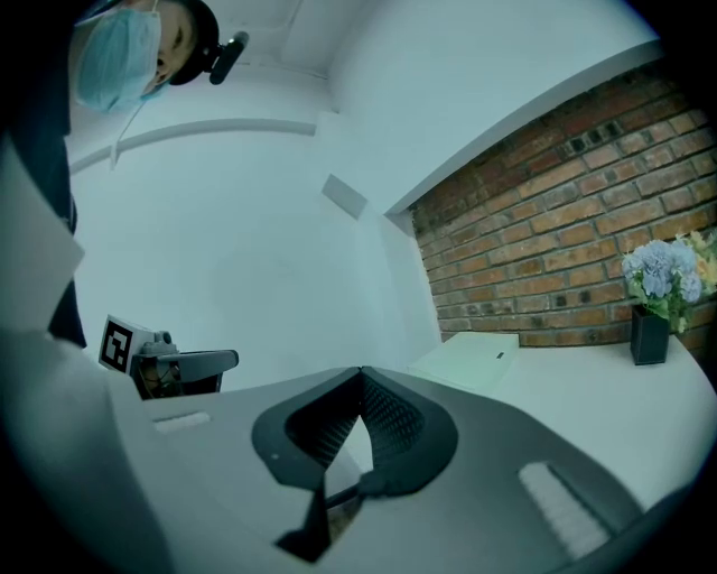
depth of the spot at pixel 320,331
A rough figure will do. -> 0.65 metres
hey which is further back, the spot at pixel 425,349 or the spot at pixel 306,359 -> The spot at pixel 425,349
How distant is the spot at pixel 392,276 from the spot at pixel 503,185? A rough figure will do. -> 0.53 metres
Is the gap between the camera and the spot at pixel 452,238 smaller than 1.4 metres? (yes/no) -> Yes
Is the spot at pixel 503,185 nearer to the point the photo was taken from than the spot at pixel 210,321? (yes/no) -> Yes
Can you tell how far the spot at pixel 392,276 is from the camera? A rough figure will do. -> 0.70 metres
